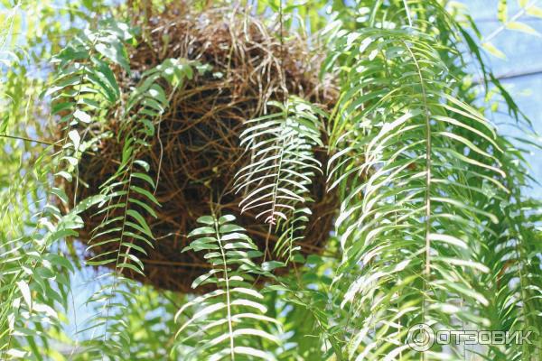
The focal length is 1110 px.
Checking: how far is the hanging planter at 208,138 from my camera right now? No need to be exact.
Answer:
1.60 metres.
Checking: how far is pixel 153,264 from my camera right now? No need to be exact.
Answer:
1.71 metres.
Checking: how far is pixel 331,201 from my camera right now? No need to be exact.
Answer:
1.72 metres.
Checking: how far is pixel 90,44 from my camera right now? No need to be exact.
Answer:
1.45 metres.
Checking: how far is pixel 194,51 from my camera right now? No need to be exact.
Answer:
1.65 metres.
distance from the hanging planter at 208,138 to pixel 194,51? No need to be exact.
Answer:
0.14 metres.
